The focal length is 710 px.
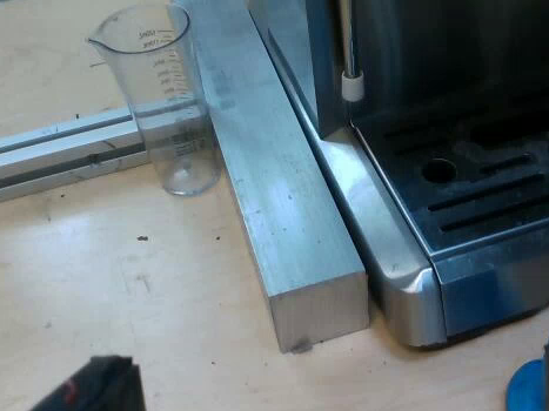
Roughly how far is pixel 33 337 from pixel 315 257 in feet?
0.579

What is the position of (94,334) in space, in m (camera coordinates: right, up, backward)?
(-0.103, -0.074, -0.416)

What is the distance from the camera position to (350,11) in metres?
0.371

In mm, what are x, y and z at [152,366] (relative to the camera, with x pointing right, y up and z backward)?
(-67, -89, -393)

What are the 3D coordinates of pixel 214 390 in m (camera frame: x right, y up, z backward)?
(-0.032, -0.098, -0.377)

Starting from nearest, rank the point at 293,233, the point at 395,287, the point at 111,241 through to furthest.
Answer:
the point at 395,287 < the point at 293,233 < the point at 111,241

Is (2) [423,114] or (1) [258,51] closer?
(2) [423,114]

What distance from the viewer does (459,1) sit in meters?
0.392

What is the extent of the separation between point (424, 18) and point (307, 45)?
66mm

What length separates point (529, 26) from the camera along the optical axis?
0.415 meters

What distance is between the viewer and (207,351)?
1.295 ft

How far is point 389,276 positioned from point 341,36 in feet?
0.434

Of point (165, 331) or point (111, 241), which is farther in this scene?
point (111, 241)

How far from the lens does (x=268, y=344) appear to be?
39.2 centimetres

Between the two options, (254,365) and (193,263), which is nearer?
(254,365)

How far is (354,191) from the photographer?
0.391 metres

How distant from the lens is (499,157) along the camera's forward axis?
1.278 ft

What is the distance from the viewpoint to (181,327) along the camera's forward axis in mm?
409

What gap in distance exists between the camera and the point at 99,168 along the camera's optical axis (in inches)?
19.98

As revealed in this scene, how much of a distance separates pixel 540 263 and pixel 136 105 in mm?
247

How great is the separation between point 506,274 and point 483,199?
1.75 inches

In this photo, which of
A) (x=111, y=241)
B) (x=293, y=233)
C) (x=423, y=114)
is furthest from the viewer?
(x=111, y=241)

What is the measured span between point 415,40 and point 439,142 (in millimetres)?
58
